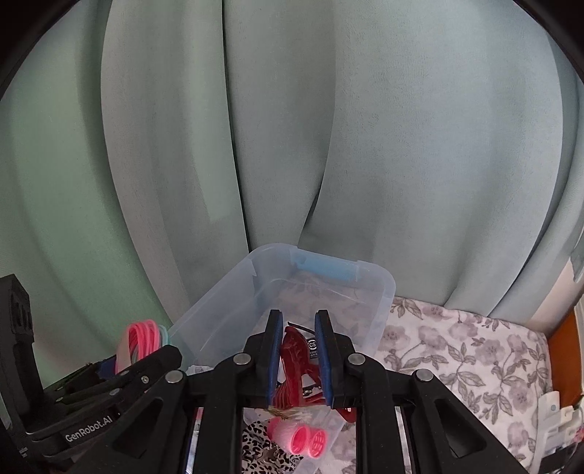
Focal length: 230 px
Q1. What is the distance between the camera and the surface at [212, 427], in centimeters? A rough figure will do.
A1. 4 cm.

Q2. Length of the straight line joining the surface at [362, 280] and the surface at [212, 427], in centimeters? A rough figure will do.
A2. 26 cm.

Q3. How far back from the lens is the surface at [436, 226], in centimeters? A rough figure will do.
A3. 28 cm.

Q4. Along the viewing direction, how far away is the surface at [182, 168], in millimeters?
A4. 236 mm.

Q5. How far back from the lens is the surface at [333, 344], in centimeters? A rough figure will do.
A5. 9 cm.

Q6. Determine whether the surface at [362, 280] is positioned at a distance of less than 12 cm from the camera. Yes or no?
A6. No.

